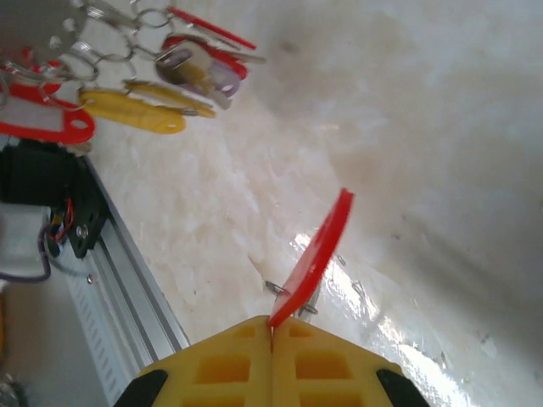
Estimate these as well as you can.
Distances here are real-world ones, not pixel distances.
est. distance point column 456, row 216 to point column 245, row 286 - 12.4 cm
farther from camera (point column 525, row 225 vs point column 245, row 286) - point column 245, row 286
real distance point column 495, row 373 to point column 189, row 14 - 30.0 cm
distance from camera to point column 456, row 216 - 13.5 cm
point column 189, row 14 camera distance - 26.6 cm
